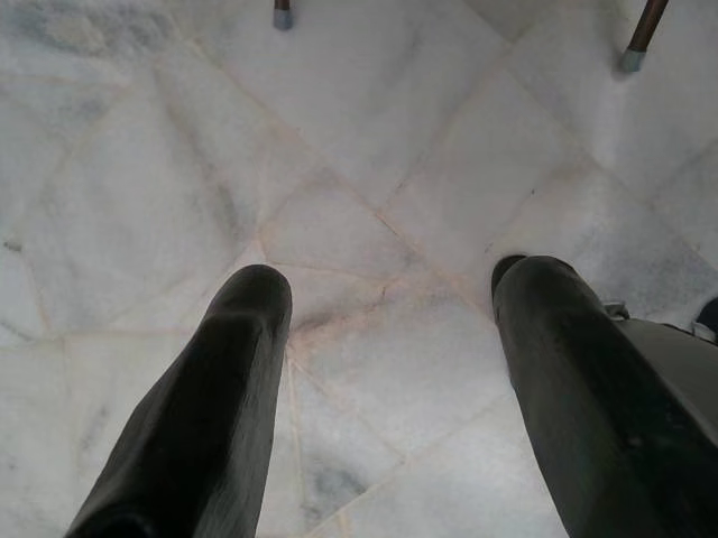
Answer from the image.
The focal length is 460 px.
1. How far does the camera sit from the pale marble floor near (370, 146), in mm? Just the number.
599
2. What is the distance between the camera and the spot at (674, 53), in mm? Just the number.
555
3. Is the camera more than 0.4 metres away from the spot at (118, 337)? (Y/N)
Y
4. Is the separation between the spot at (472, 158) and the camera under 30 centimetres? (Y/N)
N
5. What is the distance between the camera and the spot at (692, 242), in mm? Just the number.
556
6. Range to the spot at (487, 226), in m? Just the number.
0.581
